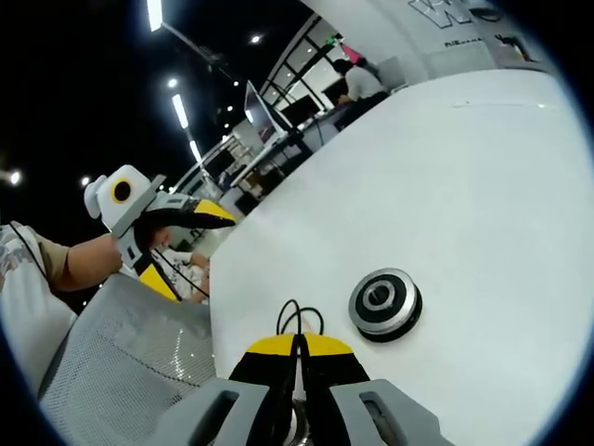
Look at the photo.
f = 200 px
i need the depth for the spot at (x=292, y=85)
Approximately 2995 mm.

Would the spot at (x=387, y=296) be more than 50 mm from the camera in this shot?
yep

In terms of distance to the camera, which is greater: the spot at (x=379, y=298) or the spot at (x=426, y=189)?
The more distant is the spot at (x=426, y=189).

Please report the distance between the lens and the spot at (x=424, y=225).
I'd say 135 mm.

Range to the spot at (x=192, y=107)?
About 2415 mm.

